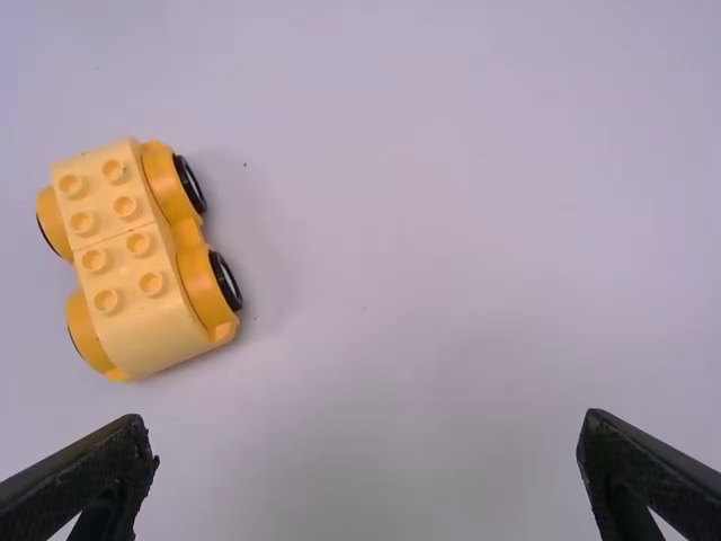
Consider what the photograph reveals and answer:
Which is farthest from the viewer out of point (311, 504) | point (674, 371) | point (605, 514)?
point (674, 371)

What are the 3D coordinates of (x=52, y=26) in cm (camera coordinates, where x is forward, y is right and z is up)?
(22.7, -16.0, 12.9)

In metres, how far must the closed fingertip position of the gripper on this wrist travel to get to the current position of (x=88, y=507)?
0.054

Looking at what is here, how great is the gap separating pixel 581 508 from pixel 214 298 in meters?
0.168

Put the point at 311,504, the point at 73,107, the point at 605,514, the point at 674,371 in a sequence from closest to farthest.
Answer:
1. the point at 605,514
2. the point at 311,504
3. the point at 674,371
4. the point at 73,107

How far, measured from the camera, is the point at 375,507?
0.572 feet

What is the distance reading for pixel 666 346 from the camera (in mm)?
197

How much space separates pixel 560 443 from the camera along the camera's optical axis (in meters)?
0.184

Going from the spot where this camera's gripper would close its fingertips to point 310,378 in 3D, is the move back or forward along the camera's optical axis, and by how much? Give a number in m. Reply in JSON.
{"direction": "forward", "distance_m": 0.091}

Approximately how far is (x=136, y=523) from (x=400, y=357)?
4.79 inches

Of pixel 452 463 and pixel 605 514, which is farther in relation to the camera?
pixel 452 463

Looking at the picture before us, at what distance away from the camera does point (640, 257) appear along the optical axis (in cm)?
20.8

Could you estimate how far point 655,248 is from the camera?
209 millimetres

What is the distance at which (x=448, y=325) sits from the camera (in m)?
0.195

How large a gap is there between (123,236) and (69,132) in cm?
9.3

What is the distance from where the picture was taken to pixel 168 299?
15.5 centimetres

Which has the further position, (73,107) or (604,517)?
(73,107)

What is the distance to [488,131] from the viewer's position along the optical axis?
0.727ft

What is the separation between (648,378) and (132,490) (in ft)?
0.662

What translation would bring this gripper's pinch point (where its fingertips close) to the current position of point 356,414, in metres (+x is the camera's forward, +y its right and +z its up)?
(0.088, -0.003, -0.023)

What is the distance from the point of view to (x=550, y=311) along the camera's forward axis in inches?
7.82

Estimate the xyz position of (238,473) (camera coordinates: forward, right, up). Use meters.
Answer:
(0.175, -0.049, -0.079)

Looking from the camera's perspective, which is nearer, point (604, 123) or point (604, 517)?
point (604, 517)

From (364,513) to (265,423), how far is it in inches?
2.09

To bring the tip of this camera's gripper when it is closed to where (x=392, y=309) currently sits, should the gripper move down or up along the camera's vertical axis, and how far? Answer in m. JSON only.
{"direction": "up", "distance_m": 0.020}

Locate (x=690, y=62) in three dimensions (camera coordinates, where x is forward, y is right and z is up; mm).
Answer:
(239, 179, 117)

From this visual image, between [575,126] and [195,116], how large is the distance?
7.54 inches
